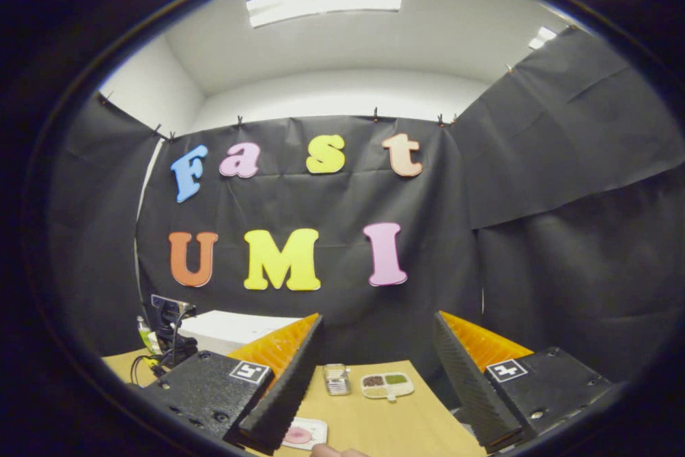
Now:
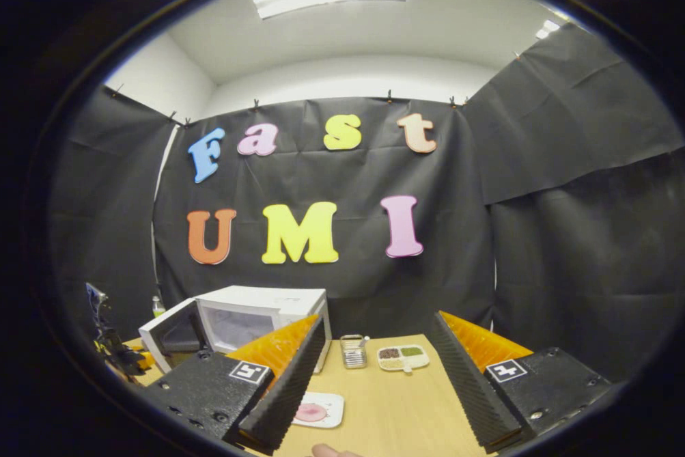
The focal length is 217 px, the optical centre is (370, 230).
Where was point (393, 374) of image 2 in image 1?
[377, 402]
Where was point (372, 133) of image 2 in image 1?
[356, 155]
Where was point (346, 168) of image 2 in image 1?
[329, 193]
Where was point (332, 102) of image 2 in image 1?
[317, 121]
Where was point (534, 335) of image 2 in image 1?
hidden
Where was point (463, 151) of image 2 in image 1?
[450, 174]
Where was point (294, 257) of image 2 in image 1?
[276, 284]
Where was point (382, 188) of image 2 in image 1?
[366, 215]
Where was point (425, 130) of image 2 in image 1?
[411, 152]
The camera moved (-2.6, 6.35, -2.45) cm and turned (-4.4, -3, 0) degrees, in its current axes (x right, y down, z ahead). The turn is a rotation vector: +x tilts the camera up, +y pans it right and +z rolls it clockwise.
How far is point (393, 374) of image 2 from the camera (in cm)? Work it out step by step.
In image 1: (377, 402)
Lens distortion: too large to triangulate
Depth by eye ≈ 51.4 cm
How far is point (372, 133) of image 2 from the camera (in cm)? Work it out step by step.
In image 1: (356, 155)
Lens distortion: too large to triangulate
Depth by eye ≈ 105.5 cm
